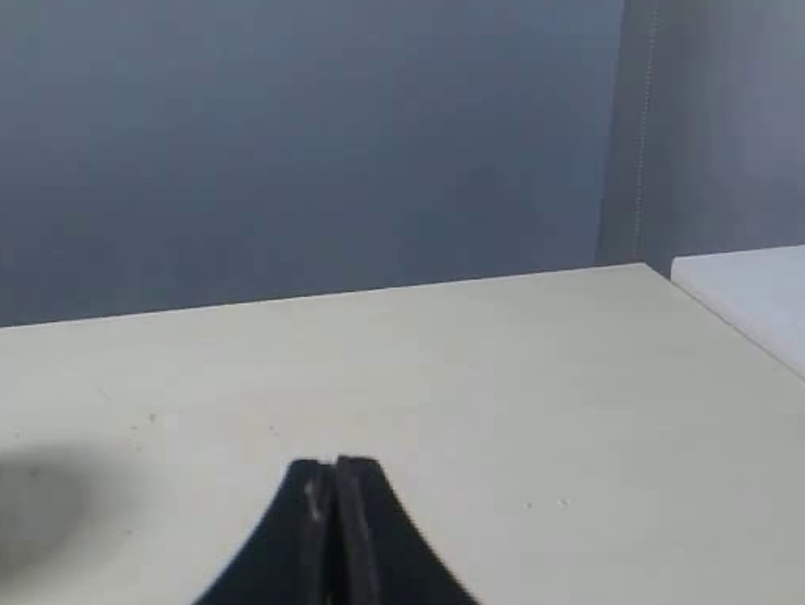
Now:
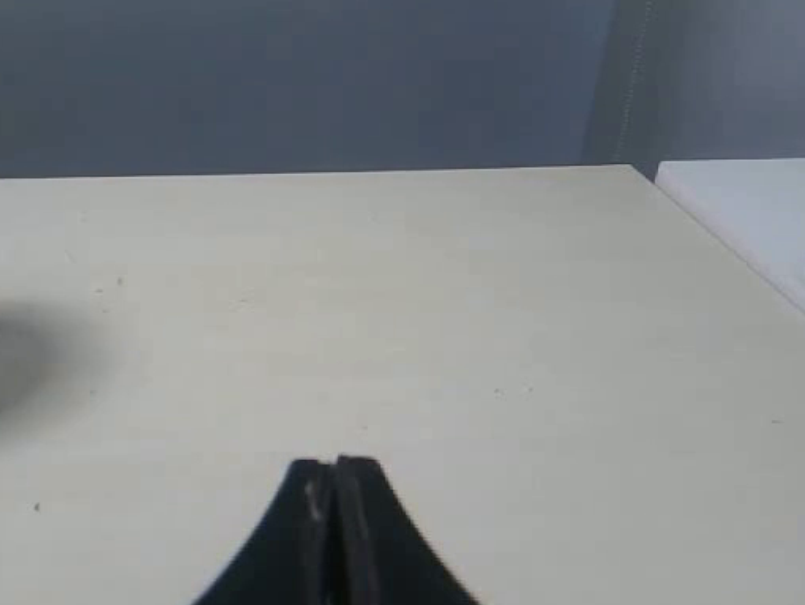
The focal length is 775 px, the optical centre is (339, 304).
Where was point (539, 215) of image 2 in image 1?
[556, 321]
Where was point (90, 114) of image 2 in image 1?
[120, 256]
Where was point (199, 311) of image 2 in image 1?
[230, 442]
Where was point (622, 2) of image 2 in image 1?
[617, 111]
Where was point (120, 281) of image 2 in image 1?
[153, 418]
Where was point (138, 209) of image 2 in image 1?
[167, 344]
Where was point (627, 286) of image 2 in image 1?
[650, 387]
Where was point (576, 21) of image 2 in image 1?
[575, 132]
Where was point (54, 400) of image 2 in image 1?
[92, 543]
